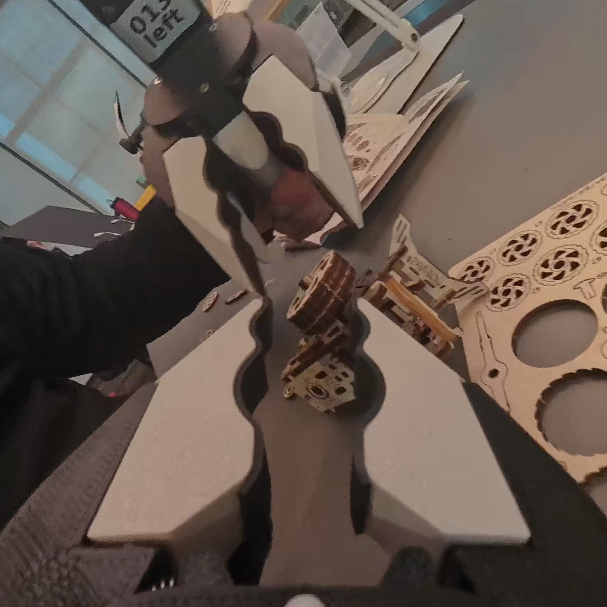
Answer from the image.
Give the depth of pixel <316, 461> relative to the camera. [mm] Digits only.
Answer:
224
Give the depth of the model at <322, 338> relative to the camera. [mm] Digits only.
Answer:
161
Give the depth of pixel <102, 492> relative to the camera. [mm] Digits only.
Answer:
66
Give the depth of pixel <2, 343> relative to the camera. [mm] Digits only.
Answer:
338
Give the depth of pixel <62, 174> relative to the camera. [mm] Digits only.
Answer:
4879
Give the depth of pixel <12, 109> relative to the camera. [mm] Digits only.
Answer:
4604
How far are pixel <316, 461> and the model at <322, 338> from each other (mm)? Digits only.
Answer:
99
